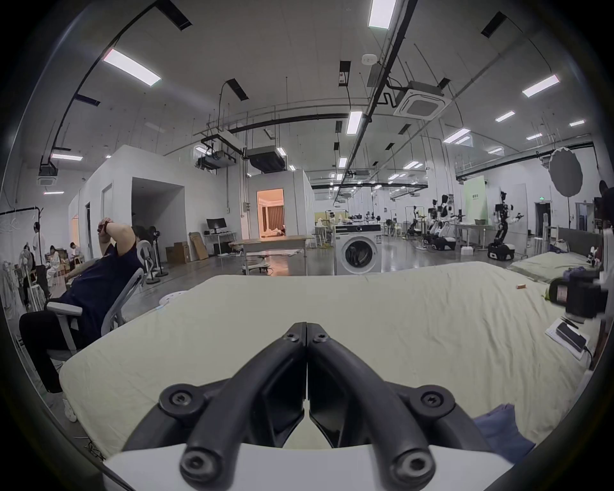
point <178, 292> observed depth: 1.14m
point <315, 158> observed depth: 9.23m
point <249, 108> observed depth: 5.00m
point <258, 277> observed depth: 1.09m
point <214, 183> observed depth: 5.95m
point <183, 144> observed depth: 6.14m
